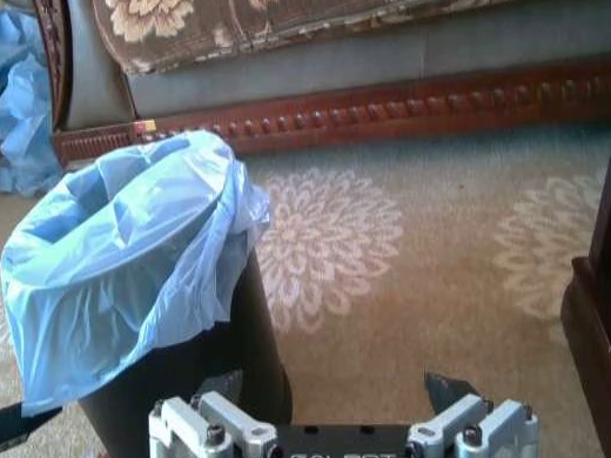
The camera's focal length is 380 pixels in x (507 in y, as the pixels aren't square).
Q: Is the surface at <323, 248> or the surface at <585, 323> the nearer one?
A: the surface at <585, 323>
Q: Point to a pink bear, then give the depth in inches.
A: I don't see a pink bear.
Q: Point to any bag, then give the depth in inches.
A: <119, 261>, 11.6 in
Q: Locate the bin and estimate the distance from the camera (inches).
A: <239, 341>, 14.9 in
